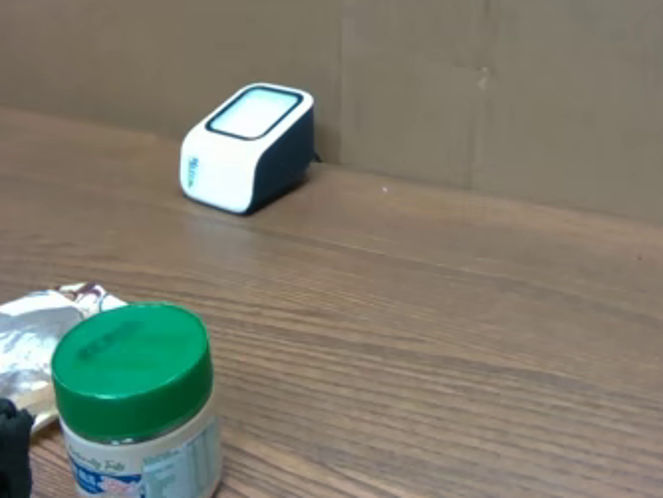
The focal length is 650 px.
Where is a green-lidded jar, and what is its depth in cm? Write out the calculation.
Position in the image: (132, 368)
Endpoints: (63, 432), (212, 407)
Apparent size = √((212 - 63)² + (432 - 407)²) = 151 px
Physical size ≈ 6.0 cm
Depth = focal length × physical size / apparent size = 650 × 6.0 / 151 = 25.8 cm
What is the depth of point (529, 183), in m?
0.63
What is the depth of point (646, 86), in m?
0.55
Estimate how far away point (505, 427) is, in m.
0.35
